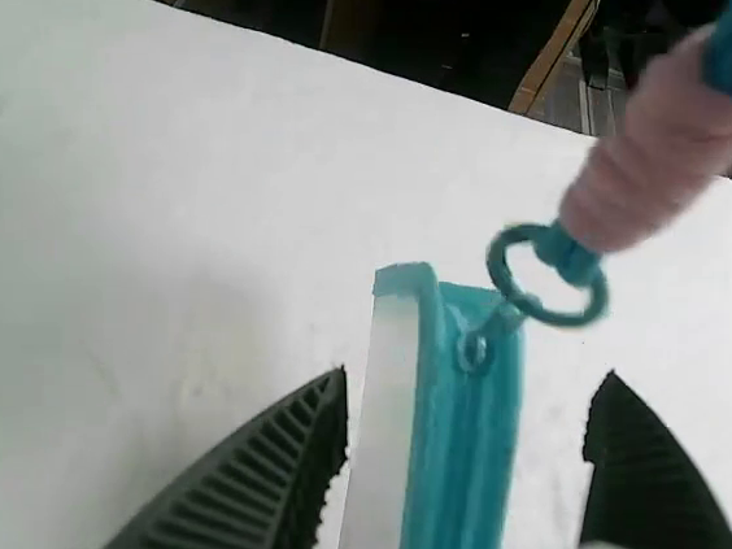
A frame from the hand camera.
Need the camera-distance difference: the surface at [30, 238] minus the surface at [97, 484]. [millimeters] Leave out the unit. 59
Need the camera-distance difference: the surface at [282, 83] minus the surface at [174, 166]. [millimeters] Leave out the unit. 69
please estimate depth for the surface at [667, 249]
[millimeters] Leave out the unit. 462
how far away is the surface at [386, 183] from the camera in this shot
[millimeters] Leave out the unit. 438
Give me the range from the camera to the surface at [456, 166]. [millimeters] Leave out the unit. 465
